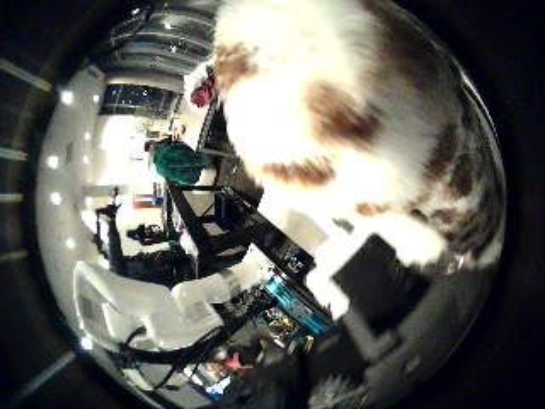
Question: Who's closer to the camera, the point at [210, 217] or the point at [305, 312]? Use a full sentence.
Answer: Measured from the camera, the closer of the point at [210, 217] and the point at [305, 312] is the point at [305, 312].

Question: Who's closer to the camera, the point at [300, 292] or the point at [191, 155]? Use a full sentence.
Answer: Measured from the camera, the closer of the point at [300, 292] and the point at [191, 155] is the point at [300, 292].

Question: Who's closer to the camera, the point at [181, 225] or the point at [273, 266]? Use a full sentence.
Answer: Measured from the camera, the closer of the point at [181, 225] and the point at [273, 266] is the point at [273, 266].

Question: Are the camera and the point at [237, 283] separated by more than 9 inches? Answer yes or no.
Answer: Yes.

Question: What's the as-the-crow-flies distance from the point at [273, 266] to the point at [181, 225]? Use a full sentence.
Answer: The 3D distance between the point at [273, 266] and the point at [181, 225] comes to 25.0 inches.

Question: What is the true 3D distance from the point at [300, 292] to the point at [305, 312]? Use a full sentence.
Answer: A straight line from the point at [300, 292] to the point at [305, 312] would be 3.3 inches long.

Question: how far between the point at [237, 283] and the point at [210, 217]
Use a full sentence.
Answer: The distance from the point at [237, 283] to the point at [210, 217] is 46.3 inches.

